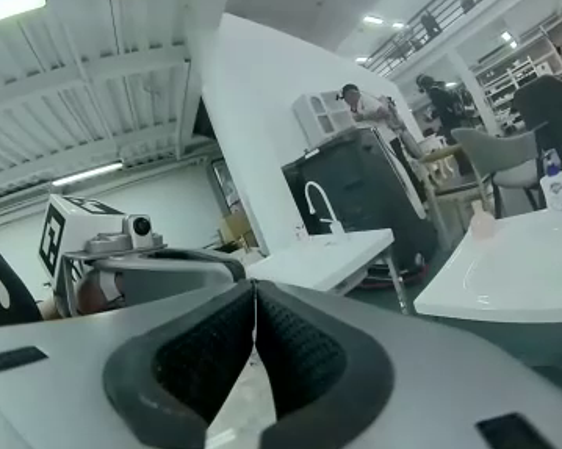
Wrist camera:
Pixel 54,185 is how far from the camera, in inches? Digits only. 106.3
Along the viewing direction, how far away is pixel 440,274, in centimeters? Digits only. 57.4
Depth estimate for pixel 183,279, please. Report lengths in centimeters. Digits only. 13.7
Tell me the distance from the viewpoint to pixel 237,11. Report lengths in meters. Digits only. 3.926
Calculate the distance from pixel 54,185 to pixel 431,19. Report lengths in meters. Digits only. 8.730
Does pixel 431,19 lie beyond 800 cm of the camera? nope
